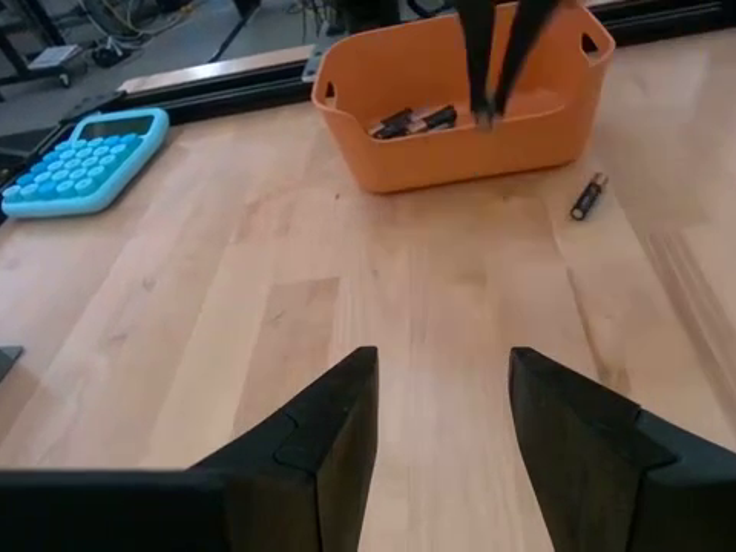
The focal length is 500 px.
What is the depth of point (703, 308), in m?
0.255
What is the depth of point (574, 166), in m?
0.363
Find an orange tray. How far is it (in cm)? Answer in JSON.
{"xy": [393, 69], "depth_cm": 42.0}
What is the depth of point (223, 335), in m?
0.306
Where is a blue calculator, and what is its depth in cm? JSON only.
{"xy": [72, 184], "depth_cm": 43.1}
